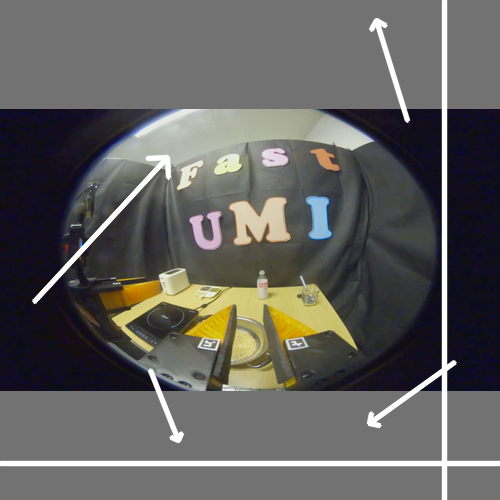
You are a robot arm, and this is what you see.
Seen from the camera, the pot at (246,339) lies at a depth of 365 mm.
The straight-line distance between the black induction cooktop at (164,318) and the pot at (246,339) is 379 mm.
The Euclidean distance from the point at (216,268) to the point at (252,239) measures 363 mm.
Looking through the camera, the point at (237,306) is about 628 mm away.
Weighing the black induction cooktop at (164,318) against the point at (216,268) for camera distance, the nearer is the black induction cooktop at (164,318).
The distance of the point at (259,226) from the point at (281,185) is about 369 mm.
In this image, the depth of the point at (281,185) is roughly 719 mm.
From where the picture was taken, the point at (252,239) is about 828 mm away.
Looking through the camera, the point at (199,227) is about 872 mm away.
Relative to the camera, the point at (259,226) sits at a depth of 801 mm.
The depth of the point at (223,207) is 817 mm.
